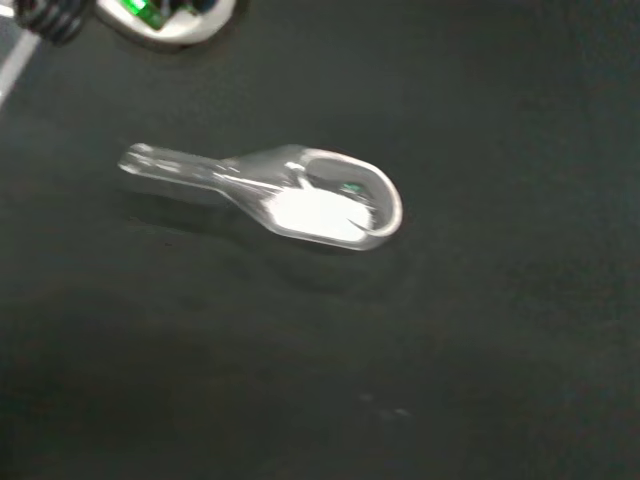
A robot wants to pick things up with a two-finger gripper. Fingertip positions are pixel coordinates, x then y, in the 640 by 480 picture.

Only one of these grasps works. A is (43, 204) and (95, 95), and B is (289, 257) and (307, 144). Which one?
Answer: B

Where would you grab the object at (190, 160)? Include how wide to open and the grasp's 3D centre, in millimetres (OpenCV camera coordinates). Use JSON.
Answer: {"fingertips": [[257, 239], [270, 145]], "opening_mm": 45, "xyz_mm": [-23, -20, 241]}

